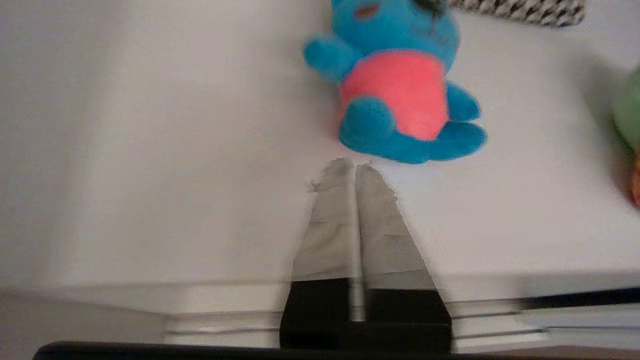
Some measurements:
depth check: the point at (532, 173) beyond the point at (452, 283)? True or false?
true
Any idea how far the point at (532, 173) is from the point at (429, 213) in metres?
0.133 m
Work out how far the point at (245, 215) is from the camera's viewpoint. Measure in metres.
0.241 m
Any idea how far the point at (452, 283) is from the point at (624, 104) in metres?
0.276 m
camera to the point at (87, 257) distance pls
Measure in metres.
0.204 m
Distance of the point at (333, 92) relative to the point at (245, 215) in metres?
0.146 m
